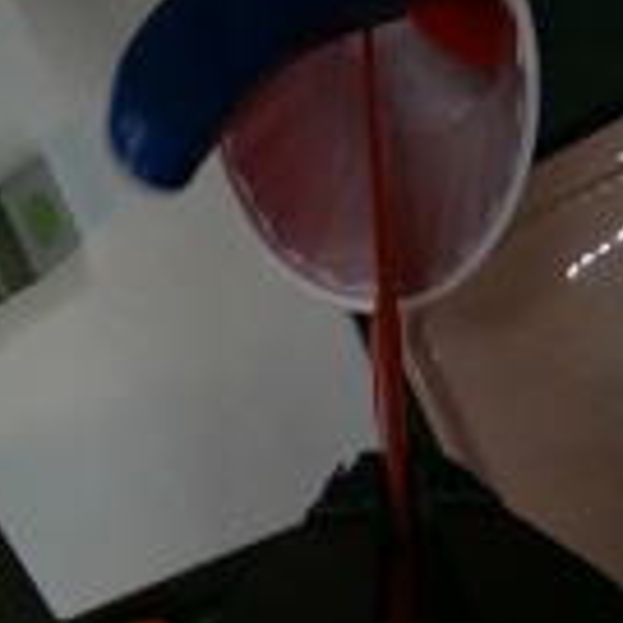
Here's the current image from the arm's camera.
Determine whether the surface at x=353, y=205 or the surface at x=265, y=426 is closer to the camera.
The surface at x=353, y=205
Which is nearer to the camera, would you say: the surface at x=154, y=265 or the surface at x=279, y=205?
The surface at x=279, y=205
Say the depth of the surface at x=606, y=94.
~30.8 cm
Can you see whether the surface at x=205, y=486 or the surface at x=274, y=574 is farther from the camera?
The surface at x=205, y=486
